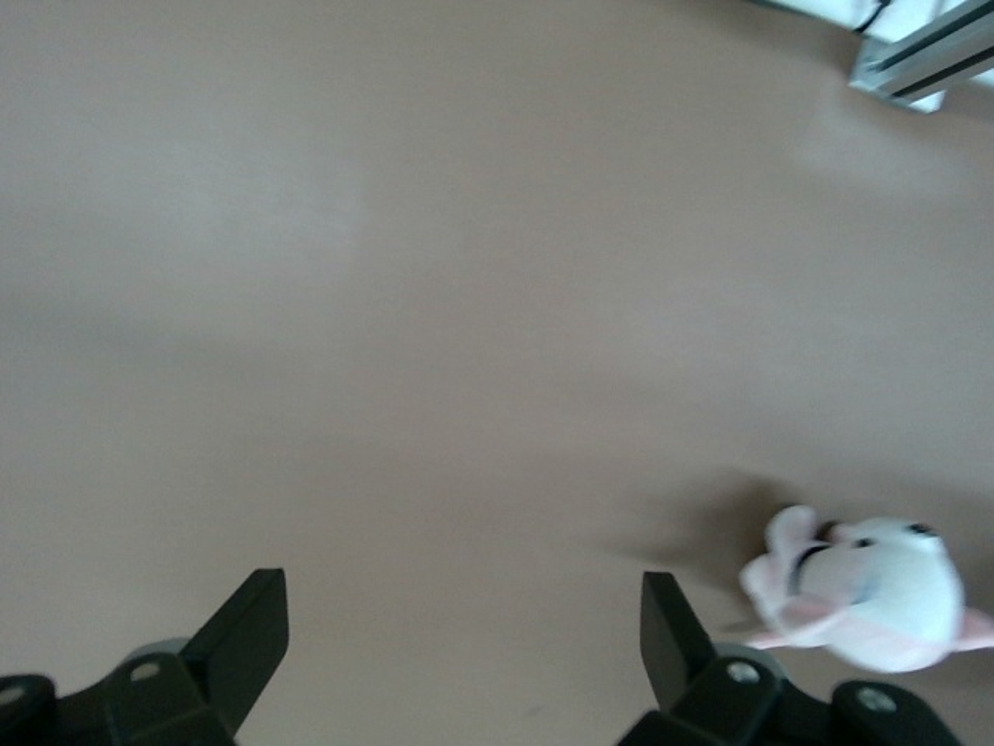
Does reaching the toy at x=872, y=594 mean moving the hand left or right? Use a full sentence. To center on the toy at x=872, y=594, the arm must translate right.
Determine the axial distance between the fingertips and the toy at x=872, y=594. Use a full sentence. In the gripper's forward direction, the gap from the tips to the toy at x=872, y=594 measures 24.5 centimetres.
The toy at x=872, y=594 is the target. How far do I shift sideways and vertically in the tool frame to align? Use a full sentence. Aligning the claw with the toy at x=872, y=594 in gripper coordinates takes 26.9 centimetres to the right and 11.0 centimetres down.
